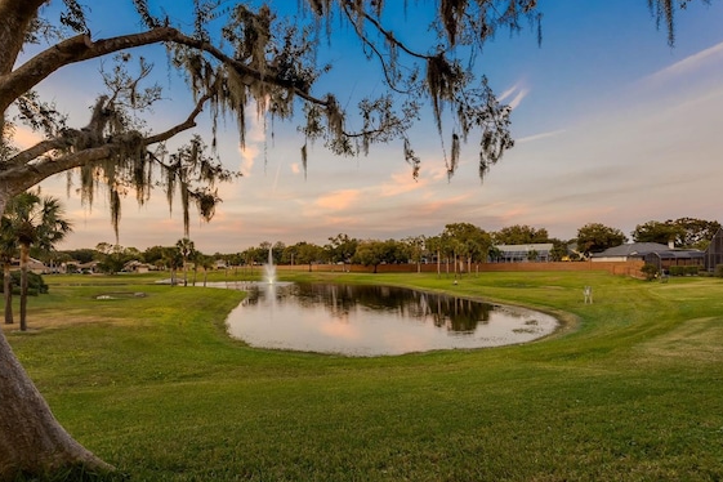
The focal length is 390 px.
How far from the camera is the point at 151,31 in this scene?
4.81 metres

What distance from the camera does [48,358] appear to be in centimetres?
1297

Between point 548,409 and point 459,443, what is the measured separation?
6.77 feet

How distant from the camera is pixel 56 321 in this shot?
20.7 meters

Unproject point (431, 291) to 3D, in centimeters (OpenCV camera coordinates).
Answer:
(841, 614, 4652)

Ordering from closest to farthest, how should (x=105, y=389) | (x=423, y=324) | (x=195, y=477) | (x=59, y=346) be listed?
(x=195, y=477), (x=105, y=389), (x=59, y=346), (x=423, y=324)

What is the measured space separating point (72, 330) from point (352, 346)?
1295 centimetres

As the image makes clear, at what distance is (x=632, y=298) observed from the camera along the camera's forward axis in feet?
91.1

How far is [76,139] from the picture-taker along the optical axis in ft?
21.7

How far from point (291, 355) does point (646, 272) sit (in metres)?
41.0

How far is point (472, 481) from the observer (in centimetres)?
349

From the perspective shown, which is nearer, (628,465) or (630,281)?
(628,465)

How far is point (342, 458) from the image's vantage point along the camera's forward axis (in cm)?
408

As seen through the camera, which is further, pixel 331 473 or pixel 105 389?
pixel 105 389

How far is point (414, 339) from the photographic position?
18993 millimetres

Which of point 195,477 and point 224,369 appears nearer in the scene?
point 195,477

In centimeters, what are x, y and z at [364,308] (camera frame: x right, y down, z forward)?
(25, 562, 3214)

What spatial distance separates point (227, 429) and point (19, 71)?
177 inches

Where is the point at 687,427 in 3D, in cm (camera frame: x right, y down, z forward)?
(392, 224, 454)

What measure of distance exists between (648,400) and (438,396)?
3.22 metres

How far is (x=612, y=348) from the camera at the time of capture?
1255 cm

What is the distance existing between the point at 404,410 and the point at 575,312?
24.1 meters

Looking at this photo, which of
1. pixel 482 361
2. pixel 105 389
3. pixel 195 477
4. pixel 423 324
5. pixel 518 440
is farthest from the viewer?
pixel 423 324
